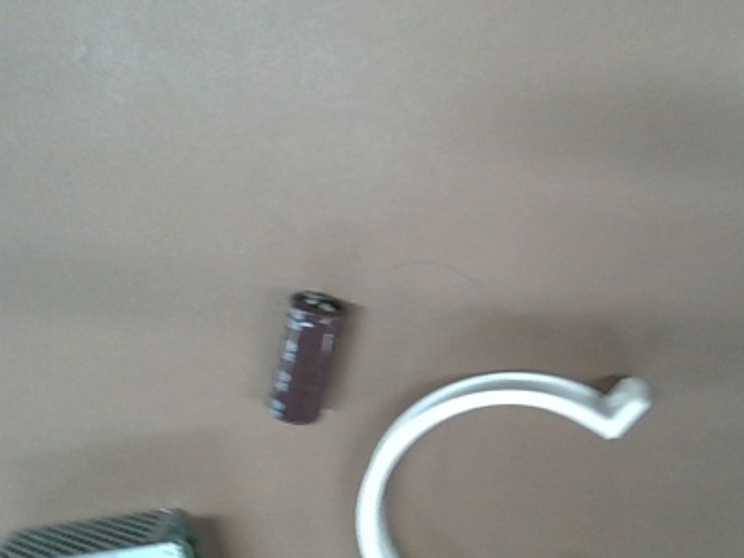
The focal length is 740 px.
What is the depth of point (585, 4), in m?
0.33
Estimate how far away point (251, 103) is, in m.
0.35
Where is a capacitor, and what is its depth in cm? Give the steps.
Pixel: (308, 355)
Edge pixels: (294, 424), (322, 294)
Size in pixels = sqrt((322 - 294)**2 + (424 - 294)**2) = 133 px
Real size ~ 6.7 cm
Depth = focal length * real size / size in pixels = 740 * 6.7 / 133 = 37.3 cm
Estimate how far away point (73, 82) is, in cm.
35.0
